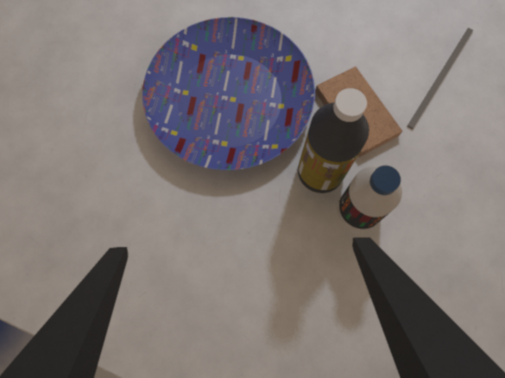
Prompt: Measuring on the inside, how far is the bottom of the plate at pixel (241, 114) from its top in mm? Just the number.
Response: 29

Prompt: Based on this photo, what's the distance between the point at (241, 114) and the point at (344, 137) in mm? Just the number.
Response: 220

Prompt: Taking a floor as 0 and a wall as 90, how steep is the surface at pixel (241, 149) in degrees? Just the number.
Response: 28

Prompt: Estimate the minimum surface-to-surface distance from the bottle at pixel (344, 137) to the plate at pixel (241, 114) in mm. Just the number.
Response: 16

